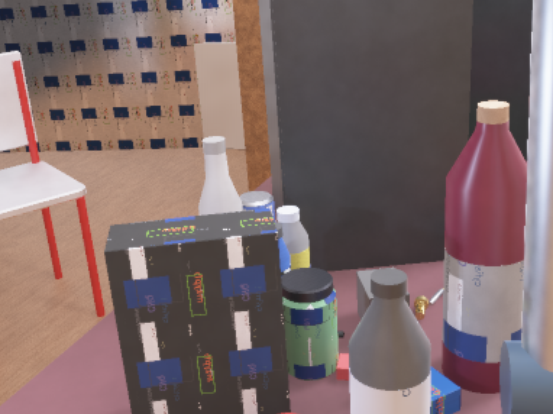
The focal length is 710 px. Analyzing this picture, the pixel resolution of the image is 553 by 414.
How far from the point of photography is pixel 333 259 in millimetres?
1067

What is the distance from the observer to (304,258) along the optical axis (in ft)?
3.17

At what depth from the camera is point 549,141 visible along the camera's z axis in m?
0.55

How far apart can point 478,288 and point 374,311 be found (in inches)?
7.63

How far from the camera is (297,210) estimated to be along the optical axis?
3.135 feet

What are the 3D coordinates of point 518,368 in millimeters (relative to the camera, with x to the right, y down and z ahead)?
(199, 132, 588)

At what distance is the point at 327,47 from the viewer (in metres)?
0.95

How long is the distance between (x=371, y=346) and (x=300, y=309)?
0.20 metres

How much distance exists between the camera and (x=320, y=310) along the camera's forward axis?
0.79 metres

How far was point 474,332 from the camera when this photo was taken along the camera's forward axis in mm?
758

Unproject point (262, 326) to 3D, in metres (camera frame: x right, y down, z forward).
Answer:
(-0.014, 0.119, 0.713)

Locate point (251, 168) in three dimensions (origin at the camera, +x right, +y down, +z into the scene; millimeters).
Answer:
(-103, -156, 2914)

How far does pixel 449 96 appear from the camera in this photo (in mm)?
988

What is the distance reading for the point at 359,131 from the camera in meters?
1.00

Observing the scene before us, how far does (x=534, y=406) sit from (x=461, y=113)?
0.51 m
